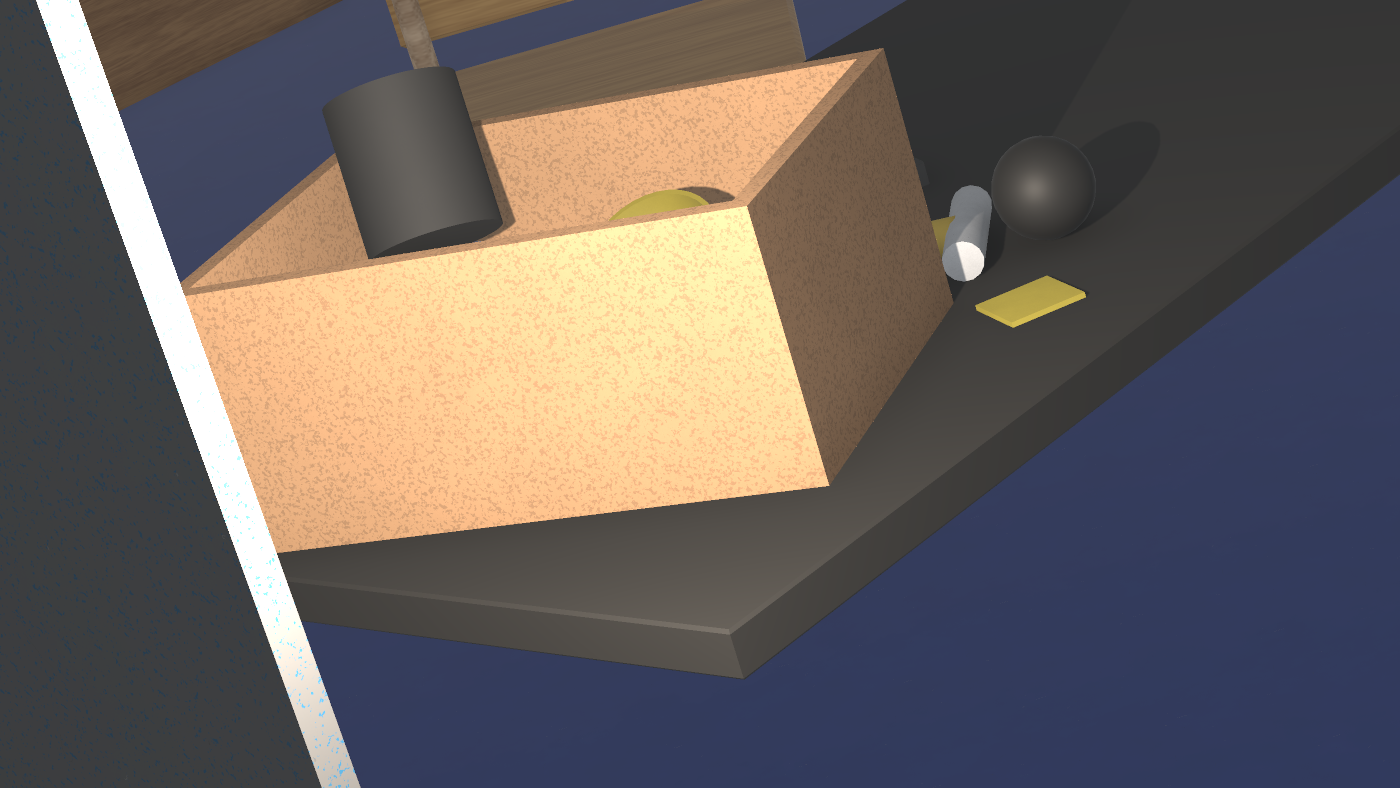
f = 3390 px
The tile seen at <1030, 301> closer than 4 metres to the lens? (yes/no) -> yes
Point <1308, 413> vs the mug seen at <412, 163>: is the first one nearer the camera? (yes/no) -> no
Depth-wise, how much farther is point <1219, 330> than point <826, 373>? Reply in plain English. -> Roughly 1.77 metres farther from the camera.
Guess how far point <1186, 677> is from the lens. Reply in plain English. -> Somewhere near 2.95 metres.
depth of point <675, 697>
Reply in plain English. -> It's 3.21 metres away.
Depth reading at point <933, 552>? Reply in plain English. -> Maybe 3.35 metres.
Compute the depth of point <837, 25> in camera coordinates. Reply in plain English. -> Roughly 5.34 metres from the viewpoint.
